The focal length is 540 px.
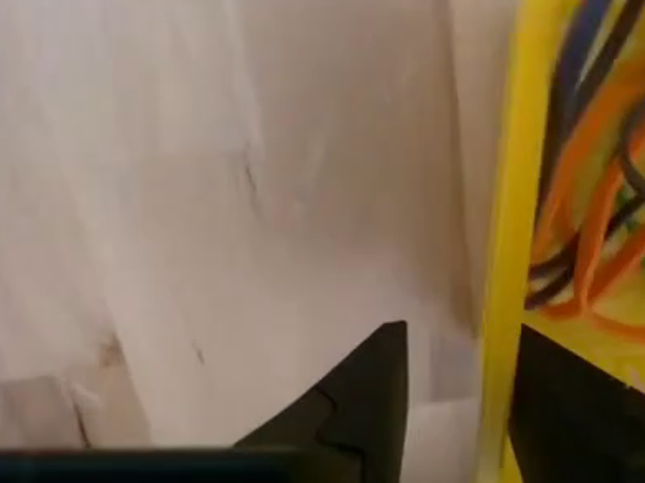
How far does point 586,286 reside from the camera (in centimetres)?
13.0

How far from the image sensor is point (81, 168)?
0.137 meters

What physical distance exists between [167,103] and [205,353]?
65 millimetres

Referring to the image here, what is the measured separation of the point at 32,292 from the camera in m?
0.147

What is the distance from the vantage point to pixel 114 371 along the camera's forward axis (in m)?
0.153

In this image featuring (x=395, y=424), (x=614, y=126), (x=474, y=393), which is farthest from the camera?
(x=474, y=393)

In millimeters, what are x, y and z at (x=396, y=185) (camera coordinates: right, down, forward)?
(19, -14, 136)

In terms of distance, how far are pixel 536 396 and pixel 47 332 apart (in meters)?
0.126

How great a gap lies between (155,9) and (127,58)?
13mm

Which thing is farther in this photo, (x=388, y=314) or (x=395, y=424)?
(x=388, y=314)

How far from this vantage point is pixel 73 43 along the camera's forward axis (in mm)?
129

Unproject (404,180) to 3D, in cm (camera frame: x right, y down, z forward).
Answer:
(2.1, -1.5, 13.5)

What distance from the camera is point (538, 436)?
7.7 centimetres

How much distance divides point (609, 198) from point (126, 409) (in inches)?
5.58

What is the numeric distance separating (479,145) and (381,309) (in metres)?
0.051

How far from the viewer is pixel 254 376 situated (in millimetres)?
152

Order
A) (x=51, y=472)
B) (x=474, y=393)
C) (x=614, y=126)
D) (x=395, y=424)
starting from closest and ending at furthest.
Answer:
1. (x=51, y=472)
2. (x=395, y=424)
3. (x=614, y=126)
4. (x=474, y=393)

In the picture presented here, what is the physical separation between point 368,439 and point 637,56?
0.117 meters

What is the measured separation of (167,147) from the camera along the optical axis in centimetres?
13.5

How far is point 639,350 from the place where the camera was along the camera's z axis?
0.142 meters

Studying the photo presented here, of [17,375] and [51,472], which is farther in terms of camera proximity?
[17,375]

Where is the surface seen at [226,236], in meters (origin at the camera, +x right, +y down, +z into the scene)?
(-0.023, -0.001, 0.141)

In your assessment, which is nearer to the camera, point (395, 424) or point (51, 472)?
point (51, 472)
